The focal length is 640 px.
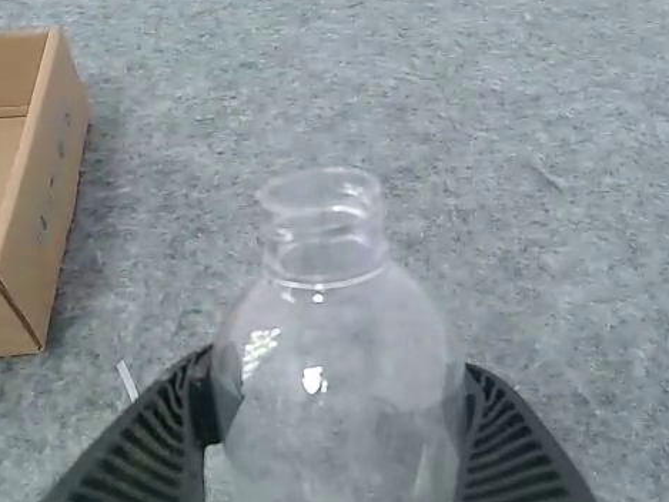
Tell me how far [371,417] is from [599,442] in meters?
0.168

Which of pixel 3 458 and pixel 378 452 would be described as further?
pixel 3 458

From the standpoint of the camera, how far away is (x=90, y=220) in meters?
0.321

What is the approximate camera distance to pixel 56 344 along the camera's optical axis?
27.4cm

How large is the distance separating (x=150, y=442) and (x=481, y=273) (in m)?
0.219

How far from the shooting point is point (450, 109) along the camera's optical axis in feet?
1.246

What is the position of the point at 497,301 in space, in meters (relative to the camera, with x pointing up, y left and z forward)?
(-0.023, -0.073, 0.287)

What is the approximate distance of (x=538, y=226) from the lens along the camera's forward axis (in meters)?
0.317

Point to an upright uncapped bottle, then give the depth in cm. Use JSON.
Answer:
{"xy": [325, 330], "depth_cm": 11.3}

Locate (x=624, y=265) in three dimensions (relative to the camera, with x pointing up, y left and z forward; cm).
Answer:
(-0.7, -13.6, 30.0)

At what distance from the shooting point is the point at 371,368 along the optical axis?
4.40 inches

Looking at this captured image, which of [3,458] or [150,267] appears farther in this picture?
[150,267]

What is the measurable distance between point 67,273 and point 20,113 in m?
0.120

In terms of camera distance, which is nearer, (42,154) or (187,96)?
(42,154)

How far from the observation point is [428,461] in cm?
11.7

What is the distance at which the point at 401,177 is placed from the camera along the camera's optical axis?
13.41 inches

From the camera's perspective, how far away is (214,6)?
45.9 centimetres
